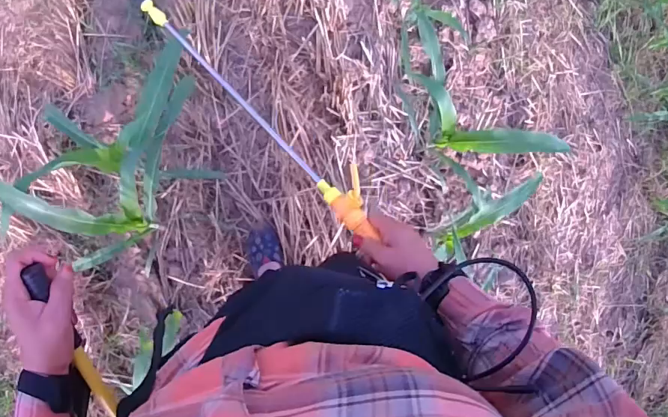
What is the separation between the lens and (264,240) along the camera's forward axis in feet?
3.967

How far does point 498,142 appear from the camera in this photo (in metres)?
0.978

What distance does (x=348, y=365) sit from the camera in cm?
31.3

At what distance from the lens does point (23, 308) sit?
31.5 cm

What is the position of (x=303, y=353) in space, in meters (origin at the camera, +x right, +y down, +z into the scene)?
(-0.020, 0.104, 0.319)

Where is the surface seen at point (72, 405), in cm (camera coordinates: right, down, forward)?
(-24.0, 19.6, 35.9)

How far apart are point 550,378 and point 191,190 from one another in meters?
0.972

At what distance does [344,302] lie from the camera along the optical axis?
1.225ft

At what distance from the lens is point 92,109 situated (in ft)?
3.567

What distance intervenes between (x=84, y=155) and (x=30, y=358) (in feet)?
2.197

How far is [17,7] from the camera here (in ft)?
3.486

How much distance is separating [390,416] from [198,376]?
153mm

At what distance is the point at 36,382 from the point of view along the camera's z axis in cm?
32.6

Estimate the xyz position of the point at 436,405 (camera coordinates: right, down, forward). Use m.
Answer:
(0.060, 0.112, 0.241)

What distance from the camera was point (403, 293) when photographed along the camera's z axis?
377mm
